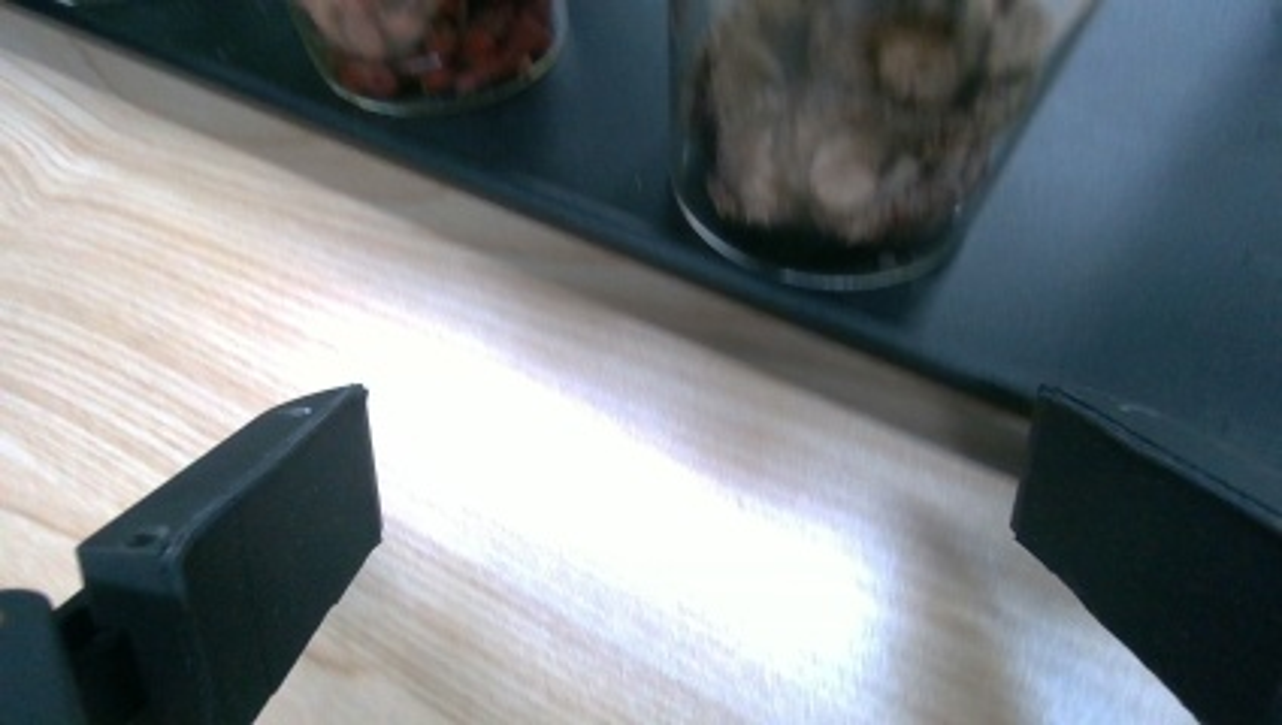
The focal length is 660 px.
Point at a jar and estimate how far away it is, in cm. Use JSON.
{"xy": [415, 55], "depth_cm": 14.4}
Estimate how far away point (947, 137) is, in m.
0.100
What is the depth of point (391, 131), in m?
0.149
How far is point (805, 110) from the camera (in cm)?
10.0
